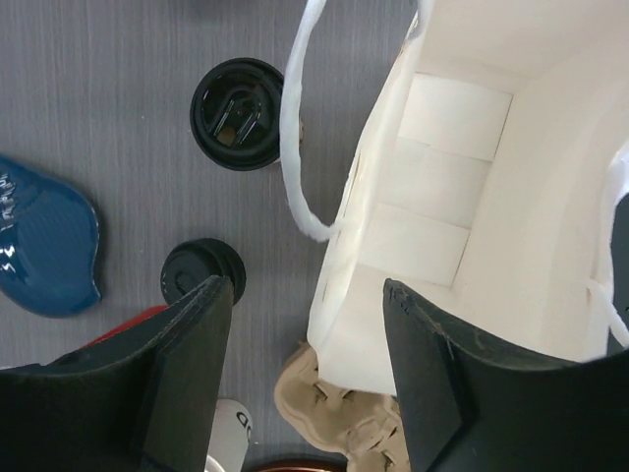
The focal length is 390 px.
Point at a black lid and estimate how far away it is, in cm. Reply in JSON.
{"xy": [234, 108], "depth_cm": 30.2}
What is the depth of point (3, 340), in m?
0.505
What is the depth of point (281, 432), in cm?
46.7
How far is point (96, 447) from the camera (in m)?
0.060
